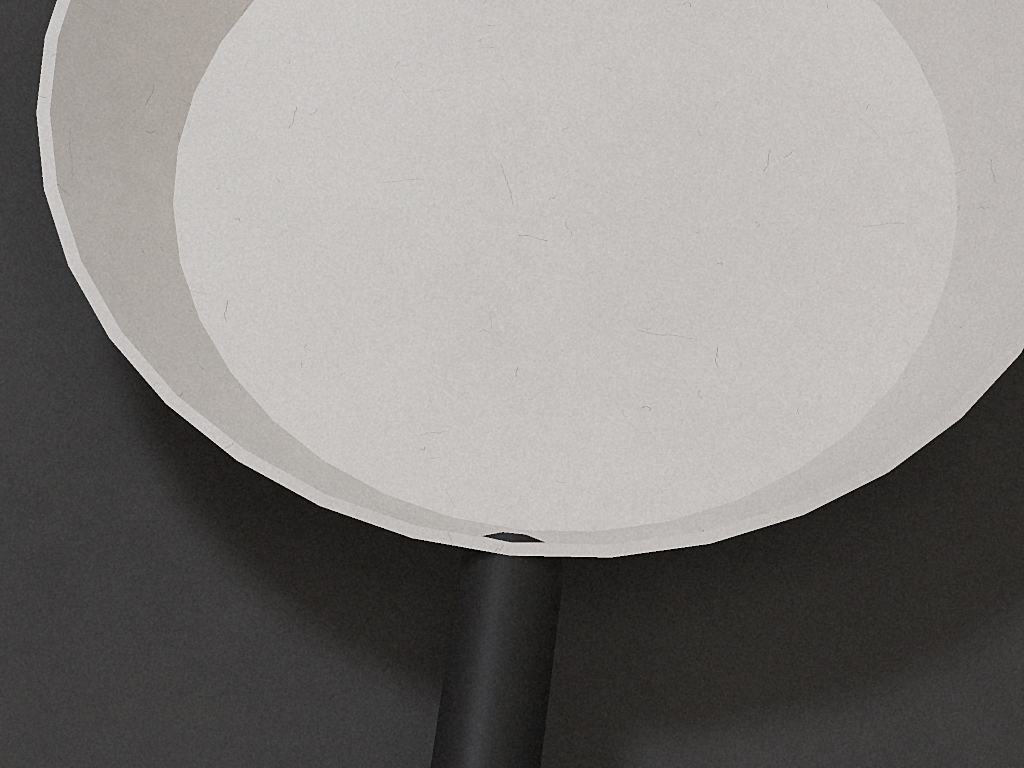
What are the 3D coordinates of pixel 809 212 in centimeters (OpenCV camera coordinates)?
(7.0, -4.1, 76.1)

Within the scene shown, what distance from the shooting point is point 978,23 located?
2.512ft

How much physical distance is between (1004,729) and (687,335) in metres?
0.118

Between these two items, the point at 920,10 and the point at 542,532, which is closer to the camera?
the point at 542,532

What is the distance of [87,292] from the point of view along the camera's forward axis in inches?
27.66

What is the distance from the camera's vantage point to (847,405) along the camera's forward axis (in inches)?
28.96

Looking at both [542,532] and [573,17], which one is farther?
[573,17]

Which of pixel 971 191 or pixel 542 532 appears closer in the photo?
pixel 542 532

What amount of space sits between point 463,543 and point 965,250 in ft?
0.505

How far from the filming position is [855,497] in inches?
28.68

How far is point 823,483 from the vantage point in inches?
27.10

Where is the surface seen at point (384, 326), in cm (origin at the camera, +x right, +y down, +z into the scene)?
(-3.0, -1.3, 74.6)

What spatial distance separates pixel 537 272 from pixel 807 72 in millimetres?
87

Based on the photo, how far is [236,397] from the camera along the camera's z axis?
2.381ft

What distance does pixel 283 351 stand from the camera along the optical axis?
2.437 ft

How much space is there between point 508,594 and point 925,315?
0.460 feet

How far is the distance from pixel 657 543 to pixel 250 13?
0.641 feet

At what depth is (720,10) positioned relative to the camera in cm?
79.0

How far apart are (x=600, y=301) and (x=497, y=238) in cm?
3.0

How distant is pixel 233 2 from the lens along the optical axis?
2.582ft

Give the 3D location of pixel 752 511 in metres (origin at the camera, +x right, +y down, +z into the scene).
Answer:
(0.051, 0.027, 0.688)
